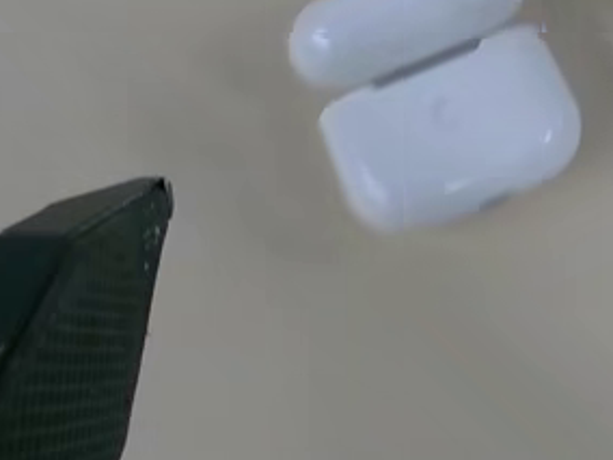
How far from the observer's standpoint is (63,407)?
0.242 feet

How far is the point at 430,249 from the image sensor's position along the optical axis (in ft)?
0.569

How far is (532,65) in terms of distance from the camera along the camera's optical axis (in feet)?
0.534

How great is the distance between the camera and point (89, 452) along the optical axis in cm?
7.9

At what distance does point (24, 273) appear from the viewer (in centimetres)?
7.1

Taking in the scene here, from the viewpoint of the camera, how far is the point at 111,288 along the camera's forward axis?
0.273ft

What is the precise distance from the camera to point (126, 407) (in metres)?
0.089

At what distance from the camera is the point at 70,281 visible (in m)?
0.073

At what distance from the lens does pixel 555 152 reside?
0.512 ft

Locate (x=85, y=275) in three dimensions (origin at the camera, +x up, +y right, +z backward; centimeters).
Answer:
(-0.4, -1.9, -7.7)
